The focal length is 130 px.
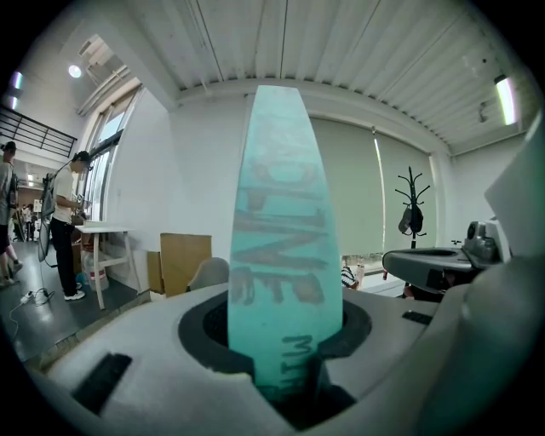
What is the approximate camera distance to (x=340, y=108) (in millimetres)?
1337

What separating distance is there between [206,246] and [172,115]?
6.270 feet

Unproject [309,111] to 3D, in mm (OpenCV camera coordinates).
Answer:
(492, -1443, 1405)

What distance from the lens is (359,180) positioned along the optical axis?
1491mm

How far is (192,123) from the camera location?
4.128ft

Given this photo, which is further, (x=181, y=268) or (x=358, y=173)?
(x=358, y=173)

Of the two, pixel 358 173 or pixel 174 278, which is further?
pixel 358 173

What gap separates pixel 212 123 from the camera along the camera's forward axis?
126.6cm

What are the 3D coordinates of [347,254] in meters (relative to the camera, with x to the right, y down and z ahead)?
(0.944, 0.465, 1.478)

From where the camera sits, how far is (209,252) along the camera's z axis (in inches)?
48.24

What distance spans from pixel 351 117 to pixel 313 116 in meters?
0.56

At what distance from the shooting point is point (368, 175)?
1495mm

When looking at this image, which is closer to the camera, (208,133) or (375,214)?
(208,133)

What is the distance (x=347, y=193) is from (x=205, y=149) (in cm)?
179.0

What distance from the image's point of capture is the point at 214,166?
1.26 metres

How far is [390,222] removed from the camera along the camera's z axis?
1498mm

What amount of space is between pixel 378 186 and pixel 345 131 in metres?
0.91
